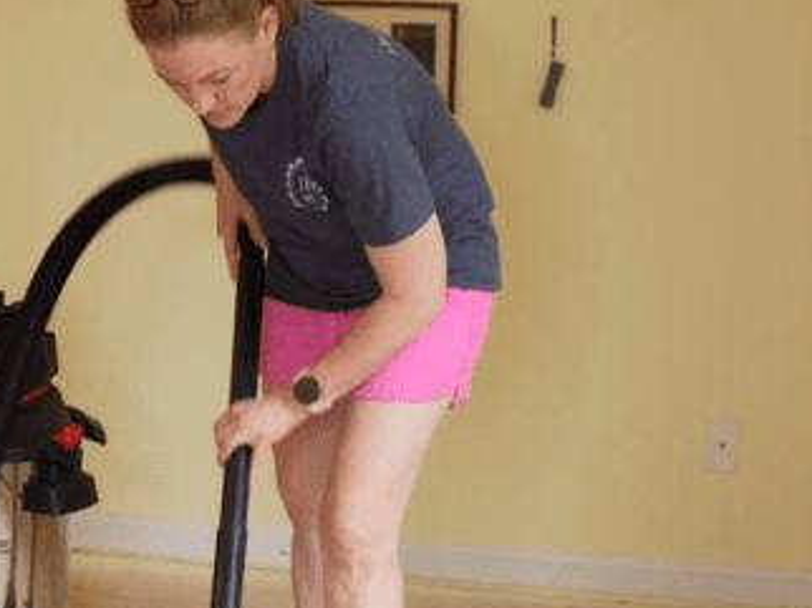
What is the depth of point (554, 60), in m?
3.049
